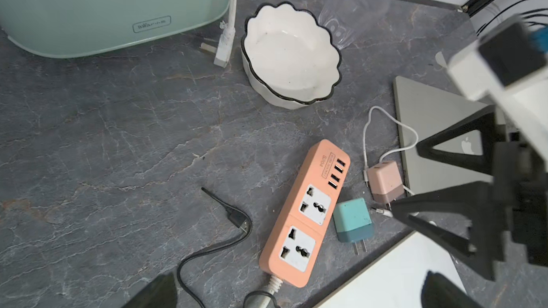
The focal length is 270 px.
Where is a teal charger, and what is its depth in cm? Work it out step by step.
Pixel: (352, 220)
Endpoints: (336, 231), (371, 221)
Span in pixels = √((371 - 336)² + (231 - 221)²) = 36 px
Physical span ≈ 4.5 cm
Depth = focal length · physical span / span in pixels = 270 · 4.5 / 36 = 33.8 cm
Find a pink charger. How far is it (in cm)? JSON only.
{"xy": [384, 179], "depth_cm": 35.9}
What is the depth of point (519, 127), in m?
0.169
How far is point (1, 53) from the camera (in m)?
0.251
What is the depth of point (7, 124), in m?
0.237
